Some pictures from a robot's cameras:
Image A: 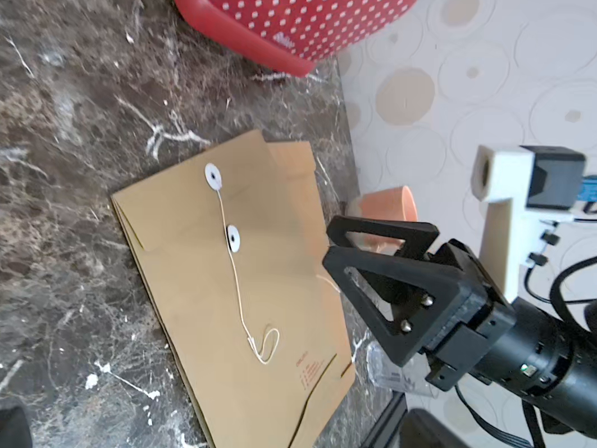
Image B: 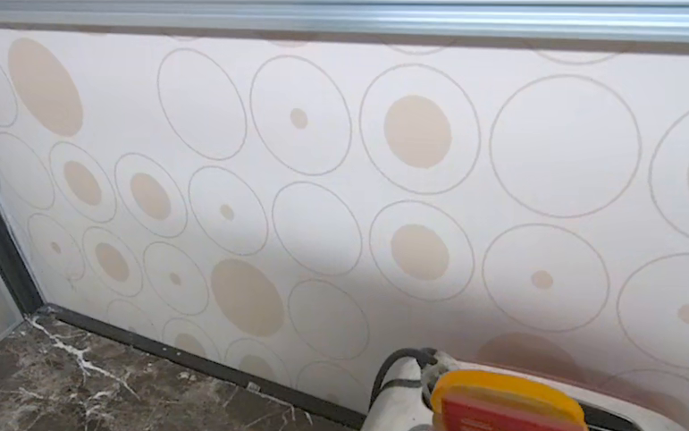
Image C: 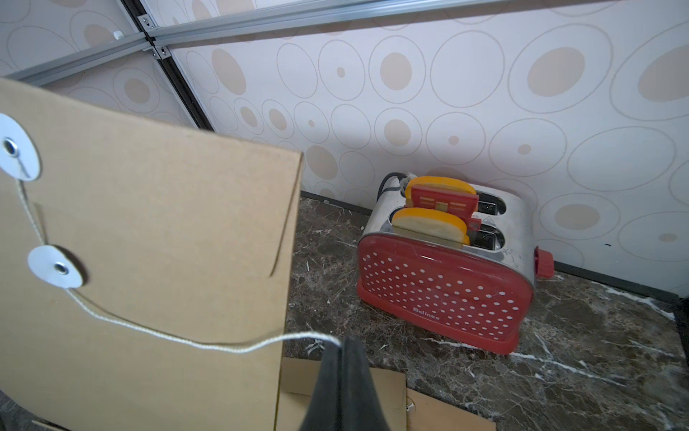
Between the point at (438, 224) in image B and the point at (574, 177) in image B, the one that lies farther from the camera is the point at (438, 224) in image B.
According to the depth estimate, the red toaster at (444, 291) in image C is 34.3 centimeters from the camera.
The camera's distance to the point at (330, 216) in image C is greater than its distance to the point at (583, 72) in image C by 36.2 centimeters.
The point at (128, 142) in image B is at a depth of 68.0 centimeters.
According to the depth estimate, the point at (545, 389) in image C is 35.9 centimeters from the camera.
